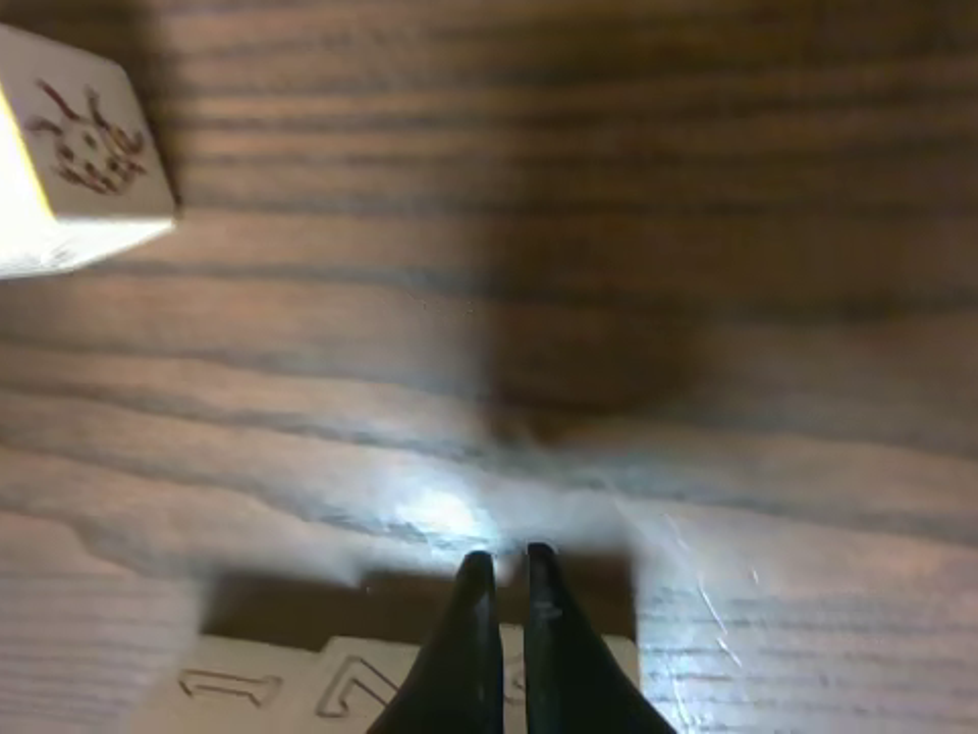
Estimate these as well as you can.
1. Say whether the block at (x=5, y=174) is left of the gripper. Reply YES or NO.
YES.
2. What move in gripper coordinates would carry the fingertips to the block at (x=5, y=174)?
Left: 6.7 cm, then up: 5.7 cm, then forward: 2.1 cm.
